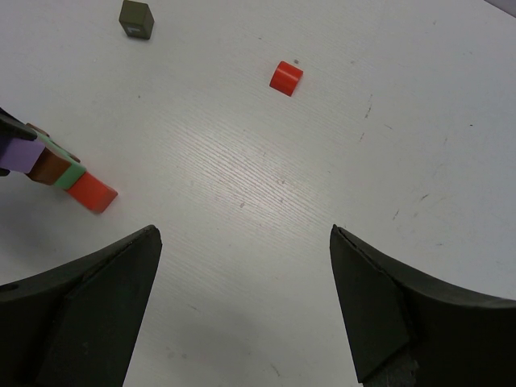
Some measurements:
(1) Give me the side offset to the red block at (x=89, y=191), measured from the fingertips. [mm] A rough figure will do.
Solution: 178 millimeters to the left
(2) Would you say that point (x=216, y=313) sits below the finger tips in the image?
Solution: yes
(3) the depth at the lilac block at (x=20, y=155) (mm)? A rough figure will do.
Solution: approx. 257 millimeters
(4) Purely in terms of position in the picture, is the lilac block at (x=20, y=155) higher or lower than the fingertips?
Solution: higher
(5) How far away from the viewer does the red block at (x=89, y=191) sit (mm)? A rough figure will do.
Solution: approx. 340 millimeters
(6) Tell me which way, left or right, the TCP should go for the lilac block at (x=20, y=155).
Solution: left
